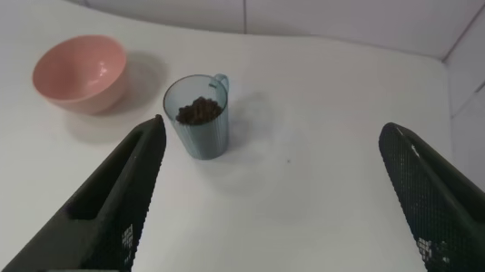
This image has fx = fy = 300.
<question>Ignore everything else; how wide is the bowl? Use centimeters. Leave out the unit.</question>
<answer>14.6</answer>
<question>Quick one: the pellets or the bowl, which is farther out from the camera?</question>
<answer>bowl</answer>
